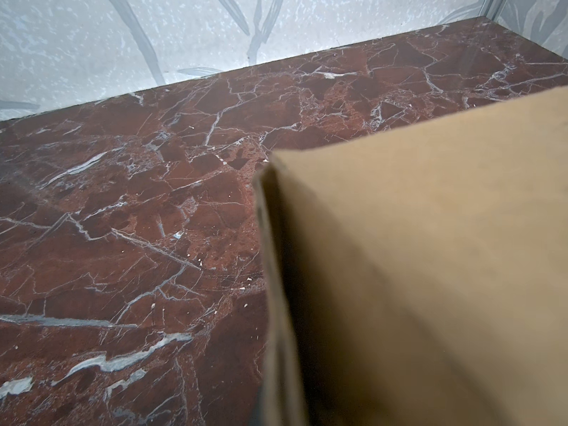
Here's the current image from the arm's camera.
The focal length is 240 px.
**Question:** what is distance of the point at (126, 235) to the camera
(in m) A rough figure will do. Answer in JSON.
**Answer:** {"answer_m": 0.31}

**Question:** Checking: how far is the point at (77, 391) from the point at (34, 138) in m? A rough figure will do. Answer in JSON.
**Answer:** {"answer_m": 0.43}

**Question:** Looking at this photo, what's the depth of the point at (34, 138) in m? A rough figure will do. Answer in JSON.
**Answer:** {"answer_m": 0.45}

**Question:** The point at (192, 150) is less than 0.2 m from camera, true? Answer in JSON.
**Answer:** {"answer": false}

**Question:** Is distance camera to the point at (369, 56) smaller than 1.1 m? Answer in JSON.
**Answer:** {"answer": true}

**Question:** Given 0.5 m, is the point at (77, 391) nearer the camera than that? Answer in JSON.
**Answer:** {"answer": true}

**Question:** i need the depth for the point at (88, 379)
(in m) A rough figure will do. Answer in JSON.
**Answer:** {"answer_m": 0.23}

